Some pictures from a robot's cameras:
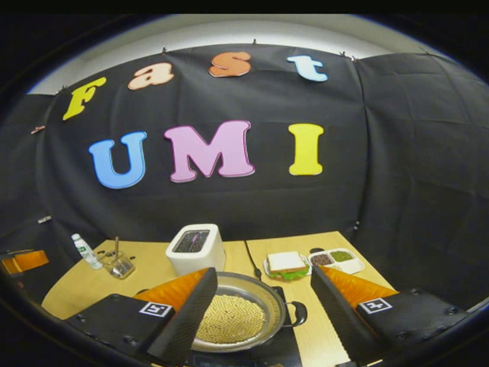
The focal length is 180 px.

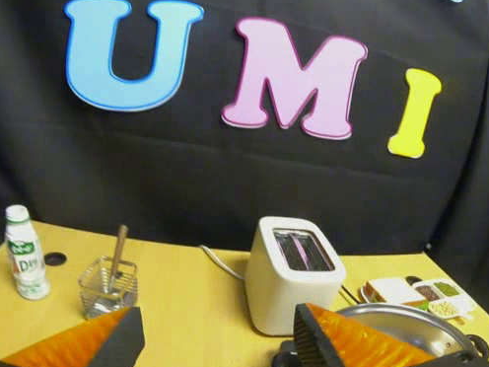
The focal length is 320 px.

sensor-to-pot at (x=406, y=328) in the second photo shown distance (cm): 44
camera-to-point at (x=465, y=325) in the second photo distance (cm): 49
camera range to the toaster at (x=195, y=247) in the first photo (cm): 42
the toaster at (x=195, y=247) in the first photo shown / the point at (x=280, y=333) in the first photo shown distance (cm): 31
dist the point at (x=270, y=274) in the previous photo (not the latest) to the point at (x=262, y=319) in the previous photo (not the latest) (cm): 19
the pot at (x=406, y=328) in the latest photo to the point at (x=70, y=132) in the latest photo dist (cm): 85
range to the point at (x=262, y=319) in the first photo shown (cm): 24
